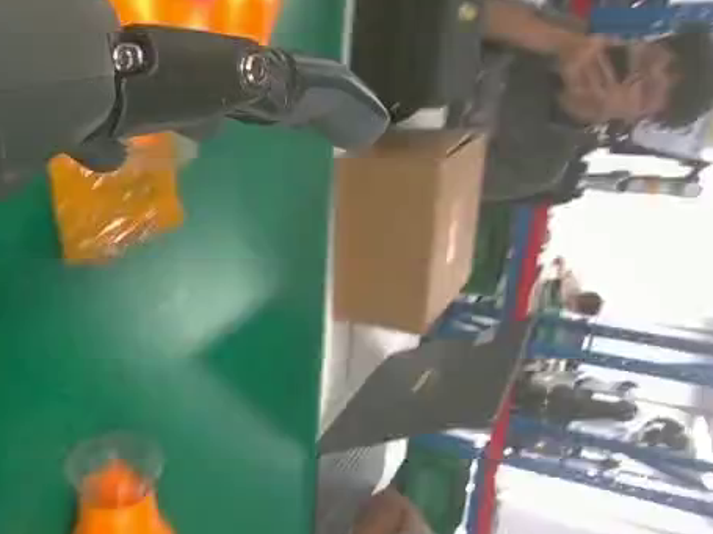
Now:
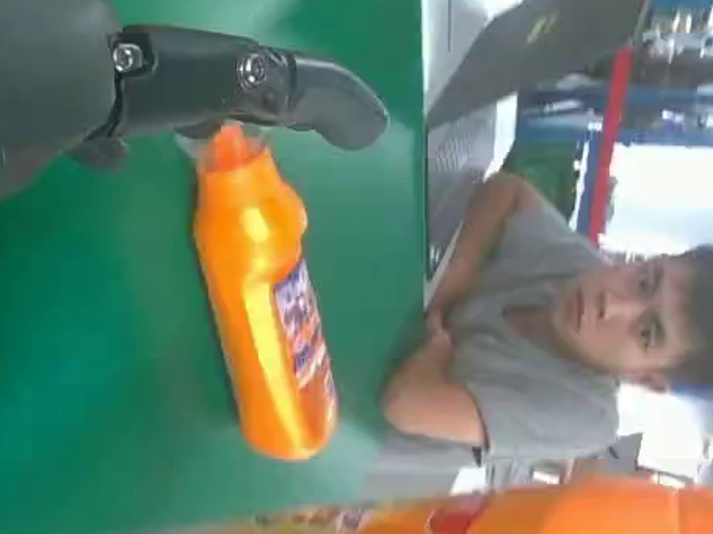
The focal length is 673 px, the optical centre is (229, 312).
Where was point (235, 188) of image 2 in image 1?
[113, 528]
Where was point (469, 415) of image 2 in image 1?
out of view
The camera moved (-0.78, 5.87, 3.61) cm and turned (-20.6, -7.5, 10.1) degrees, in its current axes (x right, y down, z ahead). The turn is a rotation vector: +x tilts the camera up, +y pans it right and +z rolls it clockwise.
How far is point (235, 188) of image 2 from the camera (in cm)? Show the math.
In image 1: (113, 528)
Lens distortion: small
Corrected for the turn = (113, 528) rotated by (20.6, 7.5, -10.1) degrees = (223, 287)
Shift in y = 287 - 188 = 99 px
Pixels from centre = 287 - 312 = -25 px
Depth = (focal length · move down - pixels from centre · move ahead) / shift = (673 · 5.87 - (-25) · 3.61) / 99 = (3950.51 - (-90.25)) / 99 = 4040.76 / 99 = 40.8 cm
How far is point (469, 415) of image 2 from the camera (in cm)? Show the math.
In image 1: out of view, so can't triangulate
Depth by eye ≈ 85.6 cm
